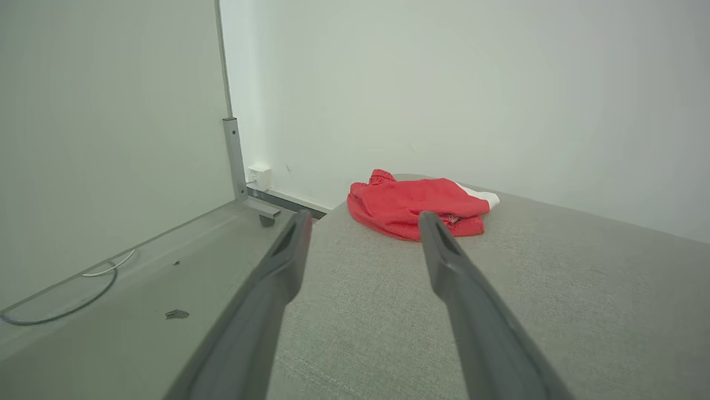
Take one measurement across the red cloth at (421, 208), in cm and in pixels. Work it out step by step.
True size: about 20.9 cm
Edge pixels: (347, 198), (479, 217)
Apparent size = sqrt((479 - 347)^2 + (217 - 198)^2) = 133 px
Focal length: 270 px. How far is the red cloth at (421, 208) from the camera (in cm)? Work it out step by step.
Depth = focal length * true size / apparent size = 270 * 20.9 / 133 = 42.4 cm
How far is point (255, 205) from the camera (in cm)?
101.9
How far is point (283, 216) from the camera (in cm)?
106.2
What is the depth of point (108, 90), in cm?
60.8
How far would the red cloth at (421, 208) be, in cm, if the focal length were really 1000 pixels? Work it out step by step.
Depth = focal length * true size / apparent size = 1000 * 20.9 / 133 = 157.1 cm
